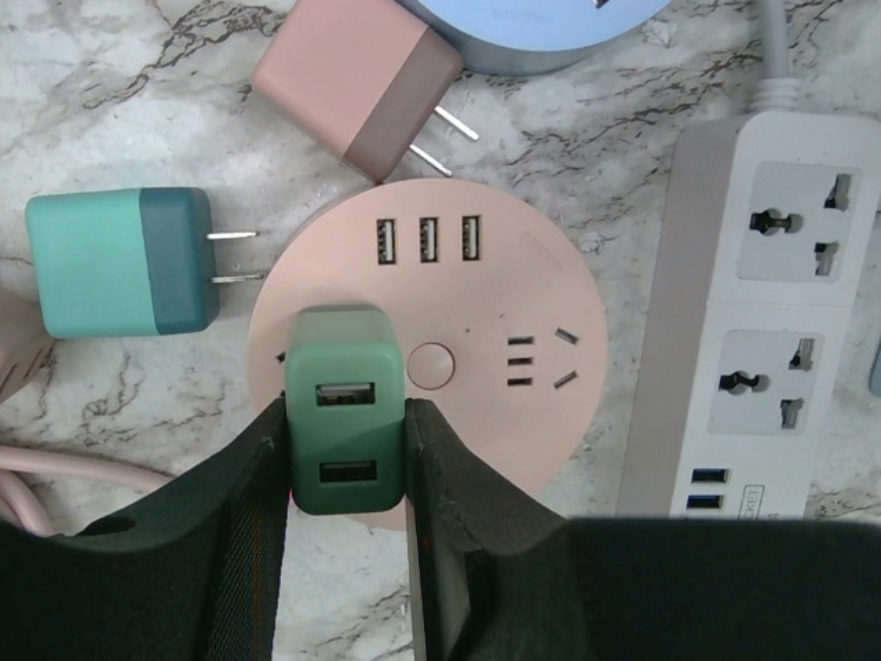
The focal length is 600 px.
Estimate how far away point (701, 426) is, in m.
0.187
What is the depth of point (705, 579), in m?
0.032
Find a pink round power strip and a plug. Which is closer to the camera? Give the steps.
Pink round power strip: pixel (432, 248), depth: about 16.7 cm
Plug: pixel (343, 357), depth: about 12.6 cm
Comparison: 12.6 < 16.7
Closer to the camera: plug
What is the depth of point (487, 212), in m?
0.166
